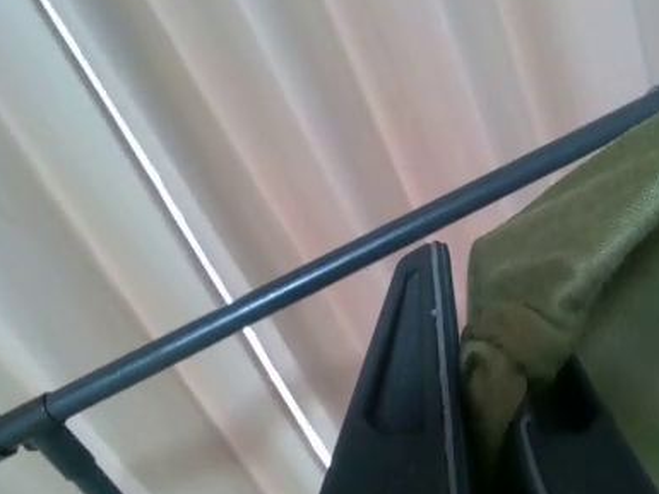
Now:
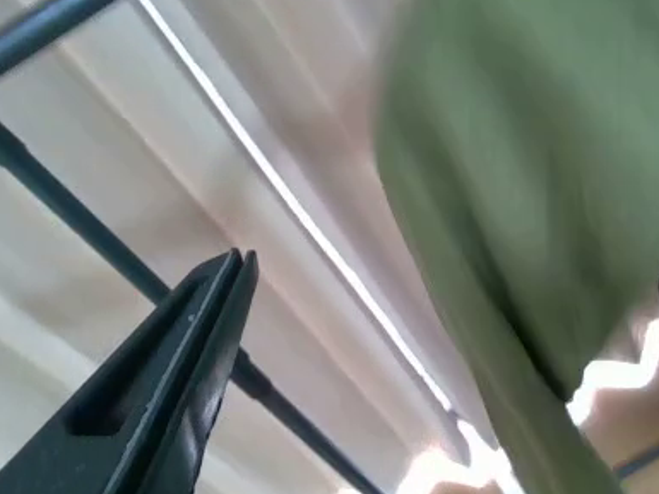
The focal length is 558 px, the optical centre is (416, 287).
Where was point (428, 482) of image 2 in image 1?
out of view
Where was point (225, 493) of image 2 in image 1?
out of view
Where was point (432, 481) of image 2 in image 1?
out of view
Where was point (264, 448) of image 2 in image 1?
out of view
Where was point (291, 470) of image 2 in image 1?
out of view
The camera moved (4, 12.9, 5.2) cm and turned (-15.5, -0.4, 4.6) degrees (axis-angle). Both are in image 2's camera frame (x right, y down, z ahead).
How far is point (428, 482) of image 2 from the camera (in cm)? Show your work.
In image 1: out of view, so can't triangulate
Estimated depth ≈ 107.0 cm
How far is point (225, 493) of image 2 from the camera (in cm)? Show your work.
In image 1: out of view, so can't triangulate
Estimated depth ≈ 89.7 cm
